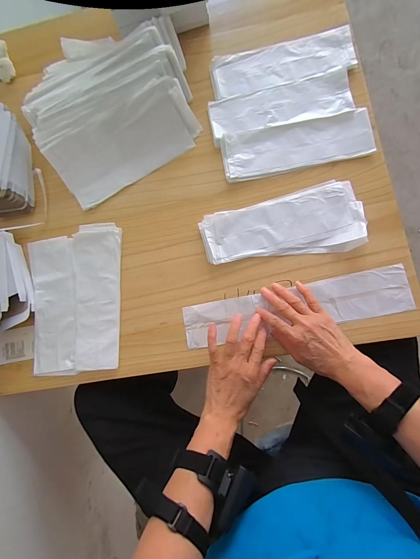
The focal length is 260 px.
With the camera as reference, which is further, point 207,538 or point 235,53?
point 235,53

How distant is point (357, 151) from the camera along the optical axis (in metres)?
0.44

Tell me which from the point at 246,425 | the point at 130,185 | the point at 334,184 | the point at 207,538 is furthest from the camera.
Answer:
the point at 246,425

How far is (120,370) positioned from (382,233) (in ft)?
1.63

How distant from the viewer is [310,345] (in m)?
0.37

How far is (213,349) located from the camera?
1.275 ft

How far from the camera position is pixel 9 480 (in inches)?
18.17

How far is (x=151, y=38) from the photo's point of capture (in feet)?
1.43

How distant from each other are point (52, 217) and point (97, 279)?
15.9 centimetres

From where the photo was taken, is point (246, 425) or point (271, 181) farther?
point (246, 425)

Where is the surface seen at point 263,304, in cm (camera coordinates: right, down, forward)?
(9.0, 4.2, 44.2)

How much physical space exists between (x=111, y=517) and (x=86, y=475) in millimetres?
175

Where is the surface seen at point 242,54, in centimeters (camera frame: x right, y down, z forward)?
(6.0, -42.0, 48.8)

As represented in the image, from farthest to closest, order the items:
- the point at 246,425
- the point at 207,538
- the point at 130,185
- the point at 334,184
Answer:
the point at 246,425
the point at 130,185
the point at 334,184
the point at 207,538

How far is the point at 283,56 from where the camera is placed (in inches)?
18.76

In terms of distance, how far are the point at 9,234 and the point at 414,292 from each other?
69.6 cm

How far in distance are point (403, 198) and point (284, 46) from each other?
2.167ft

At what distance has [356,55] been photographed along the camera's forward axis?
0.46 m

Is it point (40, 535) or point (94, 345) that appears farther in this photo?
point (40, 535)

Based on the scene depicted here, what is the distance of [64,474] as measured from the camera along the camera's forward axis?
59.2 cm

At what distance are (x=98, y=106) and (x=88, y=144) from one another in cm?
6.4

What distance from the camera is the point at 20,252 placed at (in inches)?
19.25

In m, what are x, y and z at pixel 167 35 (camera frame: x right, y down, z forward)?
(-0.074, -0.433, 0.464)
